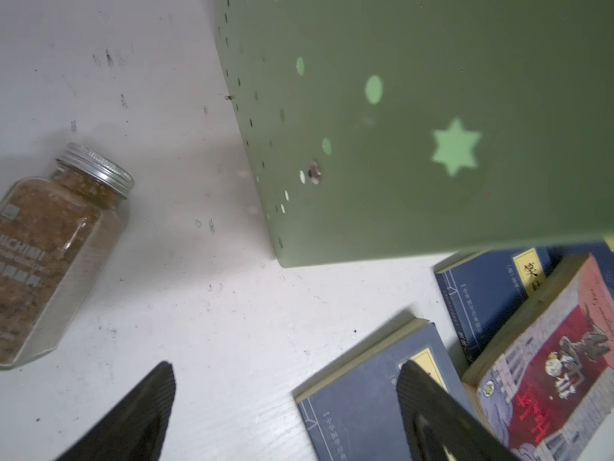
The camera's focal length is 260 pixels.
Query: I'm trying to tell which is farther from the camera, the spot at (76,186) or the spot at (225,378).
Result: spot at (225,378)
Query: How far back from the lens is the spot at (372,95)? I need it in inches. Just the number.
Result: 2.6
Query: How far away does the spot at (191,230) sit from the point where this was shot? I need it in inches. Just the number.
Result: 7.8
